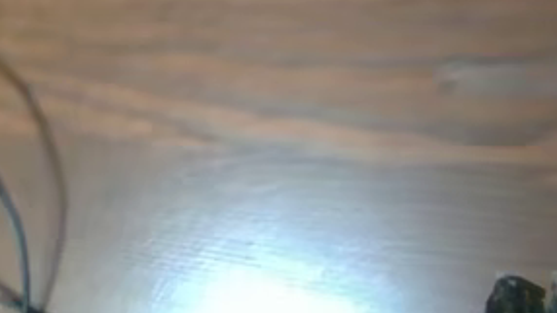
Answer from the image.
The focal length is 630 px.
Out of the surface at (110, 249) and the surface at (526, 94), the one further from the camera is the surface at (110, 249).
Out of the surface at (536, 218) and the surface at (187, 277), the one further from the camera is the surface at (187, 277).
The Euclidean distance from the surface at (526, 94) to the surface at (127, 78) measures 192 mm.
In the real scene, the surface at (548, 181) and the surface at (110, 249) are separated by 223 mm, point to point.
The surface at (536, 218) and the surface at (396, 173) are 60 mm apart.
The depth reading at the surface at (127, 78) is 340 mm.
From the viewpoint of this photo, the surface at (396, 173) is 314 mm away.
